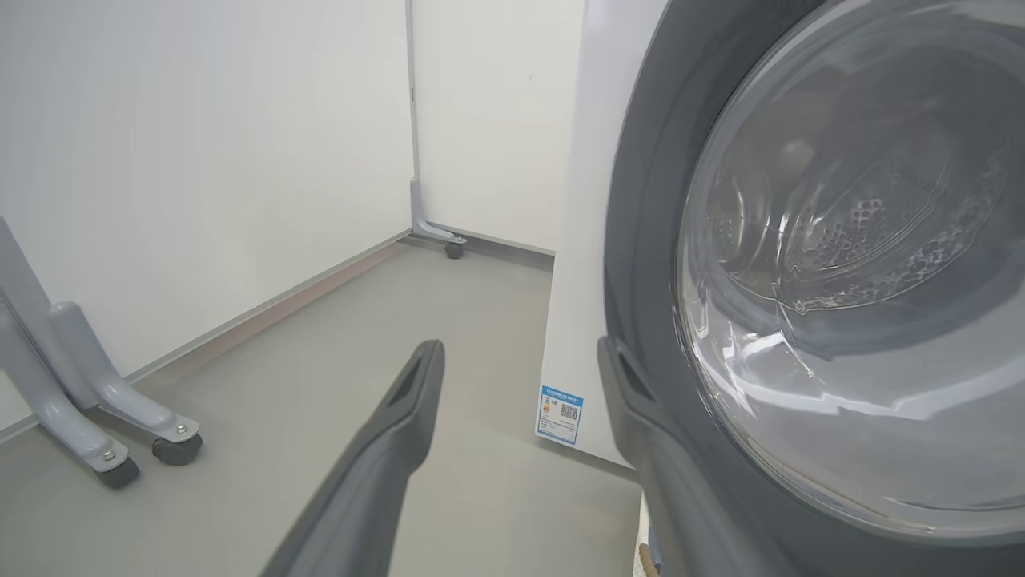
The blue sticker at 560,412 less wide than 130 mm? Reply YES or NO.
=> YES
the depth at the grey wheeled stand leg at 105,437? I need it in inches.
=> 20.2 in
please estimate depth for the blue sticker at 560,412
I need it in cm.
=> 56.5 cm
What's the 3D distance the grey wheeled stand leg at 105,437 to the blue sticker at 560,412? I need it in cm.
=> 62.7 cm
